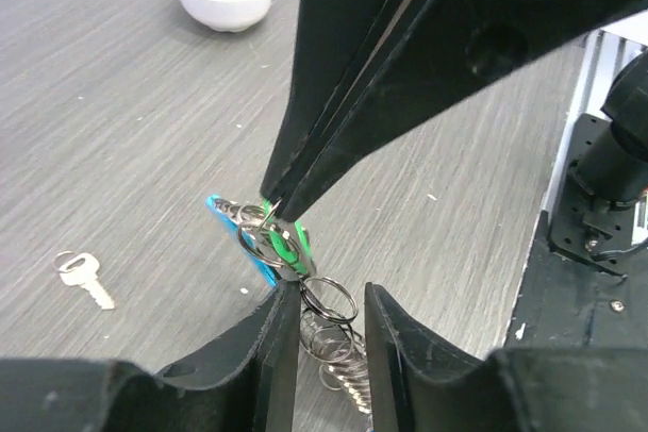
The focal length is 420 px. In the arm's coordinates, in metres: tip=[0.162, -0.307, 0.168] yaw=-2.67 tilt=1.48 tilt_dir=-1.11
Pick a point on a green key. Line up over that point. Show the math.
Green key: pixel (282, 246)
Spot straight below the gripper: (331, 292)
Gap right in the image ≈ -0.019 m
Gap up in the image ≈ 0.014 m
Image right, in the arm's axes = (cos(yaw), sin(yaw)) = (cos(-2.67), sin(-2.67)) = (-0.891, -0.454)
Image up, in the arm's axes = (-sin(yaw), cos(yaw)) = (0.454, -0.891)
Move = gap right · image right + gap up · image up = -0.019 · (-0.891, -0.454) + 0.014 · (0.454, -0.891) = (0.023, -0.004) m
Goal = tip + move = (0.162, -0.307) + (0.023, -0.004) = (0.185, -0.311) m
Length of the move = √(0.023² + (-0.004)²) = 0.023 m
Lined up to begin with (within 0.02 m)? 0.023 ≥ 0.02, so no
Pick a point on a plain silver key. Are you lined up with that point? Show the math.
Plain silver key: pixel (84, 277)
Spot straight below the gripper: (331, 292)
Gap right in the image ≈ -0.166 m
Gap up in the image ≈ 0.079 m
Image right, in the arm's axes = (cos(yaw), sin(yaw)) = (cos(-2.67), sin(-2.67)) = (-0.891, -0.454)
Image up, in the arm's axes = (-sin(yaw), cos(yaw)) = (0.454, -0.891)
Move = gap right · image right + gap up · image up = -0.166 · (-0.891, -0.454) + 0.079 · (0.454, -0.891) = (0.184, 0.005) m
Goal = tip + move = (0.162, -0.307) + (0.184, 0.005) = (0.346, -0.302) m
Length of the move = √(0.184² + 0.005²) = 0.184 m
Lined up (within 0.02 m)? 0.184 ≥ 0.02, so no
